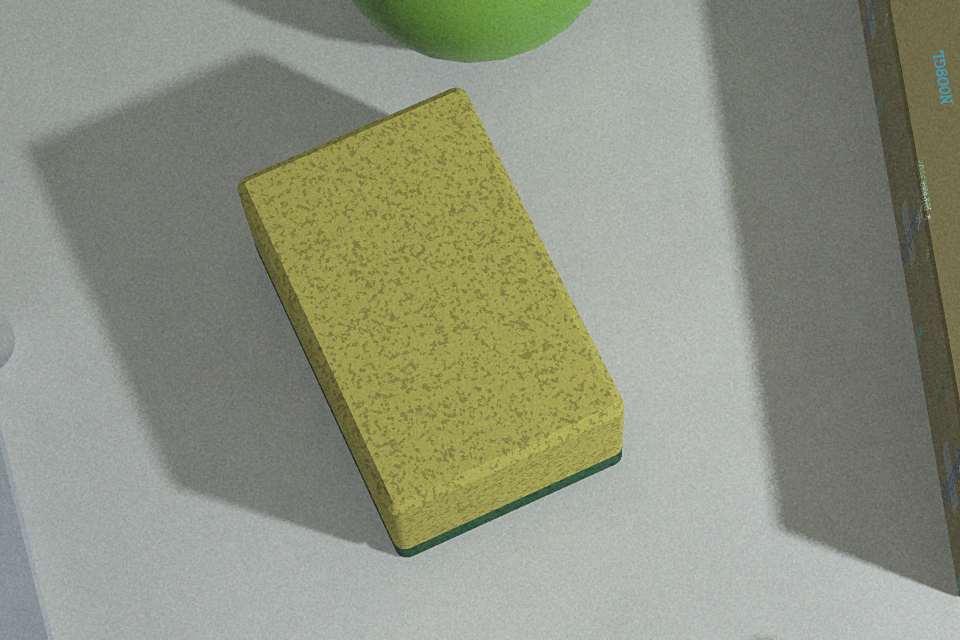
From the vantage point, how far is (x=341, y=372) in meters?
0.547

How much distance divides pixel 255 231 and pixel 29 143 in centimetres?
7.6

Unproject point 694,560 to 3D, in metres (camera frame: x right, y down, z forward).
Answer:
(0.047, 0.053, 0.567)

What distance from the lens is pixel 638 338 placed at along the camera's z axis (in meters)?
0.586

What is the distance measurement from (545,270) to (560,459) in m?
0.041

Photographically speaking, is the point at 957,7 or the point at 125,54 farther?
the point at 125,54

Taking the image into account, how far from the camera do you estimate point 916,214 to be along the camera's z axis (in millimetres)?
563

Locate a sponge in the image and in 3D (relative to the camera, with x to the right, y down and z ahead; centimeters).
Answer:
(434, 321), at (-1.0, 0.0, 55.0)

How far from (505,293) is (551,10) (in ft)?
0.225

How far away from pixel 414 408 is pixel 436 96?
74 millimetres

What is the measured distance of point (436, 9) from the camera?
0.568 metres

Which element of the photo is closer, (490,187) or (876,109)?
(490,187)

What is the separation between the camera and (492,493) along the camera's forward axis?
0.553 metres

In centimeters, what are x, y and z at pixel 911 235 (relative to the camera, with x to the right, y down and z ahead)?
(9.6, -1.9, 57.3)

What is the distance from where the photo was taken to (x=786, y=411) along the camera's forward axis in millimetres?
578

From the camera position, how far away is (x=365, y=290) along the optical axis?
0.553 m

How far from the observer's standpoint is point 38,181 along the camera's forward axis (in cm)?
60.6
